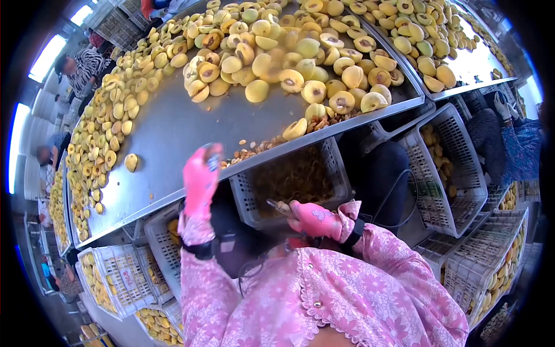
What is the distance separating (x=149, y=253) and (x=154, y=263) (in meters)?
0.069

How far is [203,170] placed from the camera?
28.2 centimetres

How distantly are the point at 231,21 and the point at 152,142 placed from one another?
548 millimetres

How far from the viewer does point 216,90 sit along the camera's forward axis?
1.551ft

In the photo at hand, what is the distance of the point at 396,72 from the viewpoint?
384 mm

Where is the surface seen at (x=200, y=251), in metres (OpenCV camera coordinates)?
(-0.142, 0.135, 0.270)

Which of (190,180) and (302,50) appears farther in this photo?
(302,50)

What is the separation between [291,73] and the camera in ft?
1.313

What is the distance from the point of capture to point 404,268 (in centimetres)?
23.6

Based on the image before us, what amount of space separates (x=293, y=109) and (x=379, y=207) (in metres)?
0.323

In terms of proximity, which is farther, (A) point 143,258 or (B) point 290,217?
(A) point 143,258

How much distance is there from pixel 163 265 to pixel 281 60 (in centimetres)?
95.9

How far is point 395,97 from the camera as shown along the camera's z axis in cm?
42.7

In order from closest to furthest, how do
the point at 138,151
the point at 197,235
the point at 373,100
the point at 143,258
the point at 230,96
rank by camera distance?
the point at 197,235 → the point at 373,100 → the point at 230,96 → the point at 138,151 → the point at 143,258

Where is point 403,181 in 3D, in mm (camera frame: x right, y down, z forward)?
(285, 14, 343)

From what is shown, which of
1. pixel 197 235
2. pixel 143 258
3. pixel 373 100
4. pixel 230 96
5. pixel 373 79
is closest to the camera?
pixel 197 235

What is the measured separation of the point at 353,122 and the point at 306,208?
21.7 centimetres

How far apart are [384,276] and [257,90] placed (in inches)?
20.11

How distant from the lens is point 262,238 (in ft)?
1.930

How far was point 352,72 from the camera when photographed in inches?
15.10

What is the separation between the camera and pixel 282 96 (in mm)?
461

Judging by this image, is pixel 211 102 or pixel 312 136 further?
pixel 211 102

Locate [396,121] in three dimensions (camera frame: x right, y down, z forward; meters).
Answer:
(0.558, -0.259, 0.701)
